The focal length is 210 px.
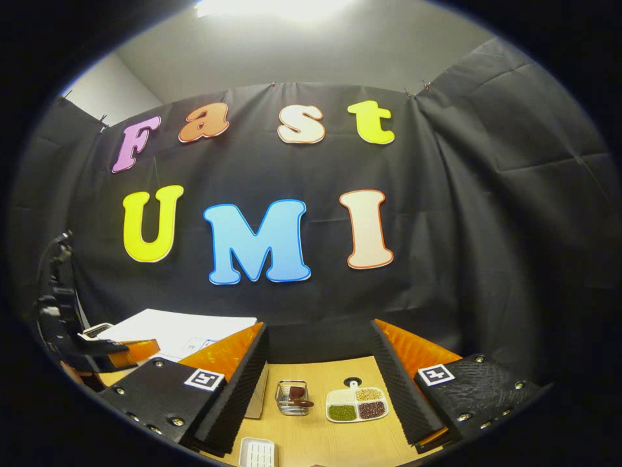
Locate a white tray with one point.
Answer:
[257, 453]

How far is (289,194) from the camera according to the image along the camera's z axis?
704 mm

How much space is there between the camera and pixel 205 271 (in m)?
0.645

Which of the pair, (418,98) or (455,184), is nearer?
(455,184)

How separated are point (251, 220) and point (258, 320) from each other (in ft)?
1.306

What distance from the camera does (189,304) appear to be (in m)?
0.621

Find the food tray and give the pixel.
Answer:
(357, 403)

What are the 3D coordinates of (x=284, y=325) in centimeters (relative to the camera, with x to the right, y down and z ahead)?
(-9.3, 36.2, 65.1)

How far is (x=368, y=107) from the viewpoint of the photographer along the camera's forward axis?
29.66 inches

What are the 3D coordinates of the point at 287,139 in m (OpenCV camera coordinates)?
(-0.088, -0.406, 0.706)

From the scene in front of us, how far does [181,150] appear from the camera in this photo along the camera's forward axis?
63.8cm

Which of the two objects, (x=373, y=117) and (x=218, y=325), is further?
(x=373, y=117)

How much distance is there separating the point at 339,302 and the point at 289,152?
2.092ft

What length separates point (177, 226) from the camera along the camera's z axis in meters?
0.632

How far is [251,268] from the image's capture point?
673 mm

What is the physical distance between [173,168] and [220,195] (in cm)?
25.3

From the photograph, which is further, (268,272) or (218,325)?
(268,272)

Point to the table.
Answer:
(312, 441)

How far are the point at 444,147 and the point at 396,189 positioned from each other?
335 mm

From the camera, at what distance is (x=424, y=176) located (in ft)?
2.367
